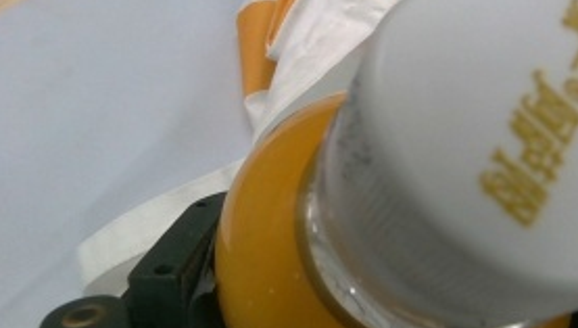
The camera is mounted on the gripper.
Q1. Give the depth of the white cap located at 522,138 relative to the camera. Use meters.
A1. 0.041 meters.

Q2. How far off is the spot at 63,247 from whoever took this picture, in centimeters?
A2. 28.2 centimeters.

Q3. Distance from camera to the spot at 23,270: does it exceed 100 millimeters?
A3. Yes.

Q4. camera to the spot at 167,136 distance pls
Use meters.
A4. 0.310 meters.

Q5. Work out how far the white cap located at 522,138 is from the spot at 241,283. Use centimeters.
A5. 5.0 centimeters.

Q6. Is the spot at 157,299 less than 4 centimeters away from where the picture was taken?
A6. No.

